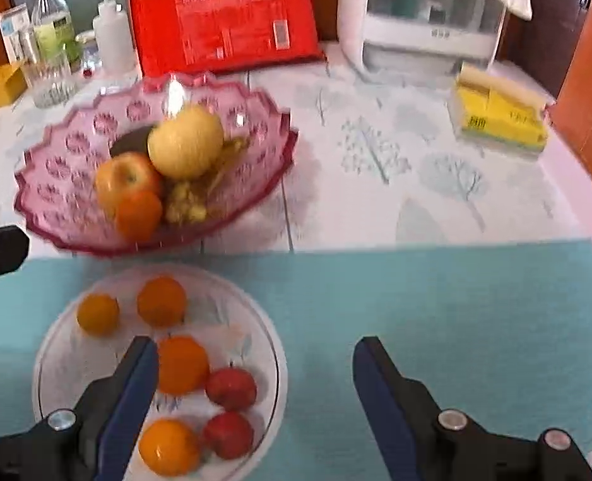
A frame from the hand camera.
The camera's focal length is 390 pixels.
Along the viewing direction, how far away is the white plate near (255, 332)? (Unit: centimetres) The camera is 30 centimetres from the white plate near (255, 332).
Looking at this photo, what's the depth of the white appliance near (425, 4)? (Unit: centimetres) Looks like 47 centimetres.
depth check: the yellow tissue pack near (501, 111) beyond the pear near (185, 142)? Yes.
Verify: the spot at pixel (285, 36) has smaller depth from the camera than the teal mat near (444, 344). No.
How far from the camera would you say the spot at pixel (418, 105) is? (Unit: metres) Close to 0.53 metres.
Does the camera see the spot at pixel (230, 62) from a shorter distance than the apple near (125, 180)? No.
